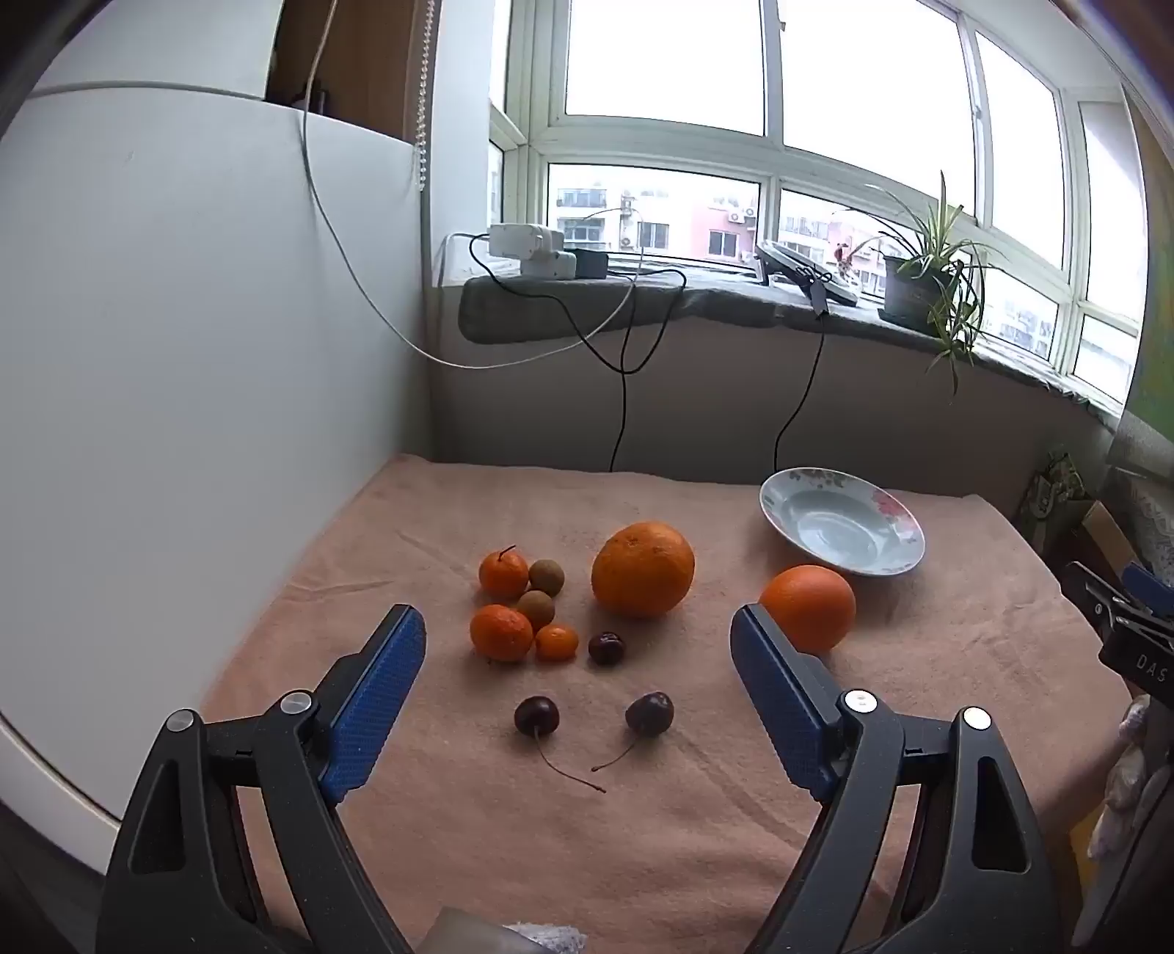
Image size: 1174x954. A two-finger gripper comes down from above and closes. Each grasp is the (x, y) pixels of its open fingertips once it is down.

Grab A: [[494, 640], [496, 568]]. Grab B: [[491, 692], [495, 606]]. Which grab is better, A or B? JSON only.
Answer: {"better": "B", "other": "finger_hits_object"}

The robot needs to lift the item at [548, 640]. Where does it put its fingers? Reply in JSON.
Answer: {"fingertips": [[456, 639], [592, 637]]}

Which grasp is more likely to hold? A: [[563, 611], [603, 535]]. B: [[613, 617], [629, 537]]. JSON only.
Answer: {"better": "B", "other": "slips"}

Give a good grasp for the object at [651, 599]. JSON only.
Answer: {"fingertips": [[580, 567], [701, 577]]}

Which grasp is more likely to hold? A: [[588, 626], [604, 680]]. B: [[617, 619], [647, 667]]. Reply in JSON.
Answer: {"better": "A", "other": "slips"}

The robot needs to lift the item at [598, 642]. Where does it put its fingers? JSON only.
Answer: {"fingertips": [[590, 625], [621, 680]]}

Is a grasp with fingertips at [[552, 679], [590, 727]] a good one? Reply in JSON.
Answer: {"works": false, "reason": "misses"}

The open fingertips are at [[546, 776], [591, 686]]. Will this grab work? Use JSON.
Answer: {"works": false, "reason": "misses"}

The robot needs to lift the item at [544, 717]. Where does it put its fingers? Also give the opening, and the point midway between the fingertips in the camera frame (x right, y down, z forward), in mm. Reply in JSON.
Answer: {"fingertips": [[519, 696], [558, 747]], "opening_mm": 42, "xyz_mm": [-24, 132, 232]}

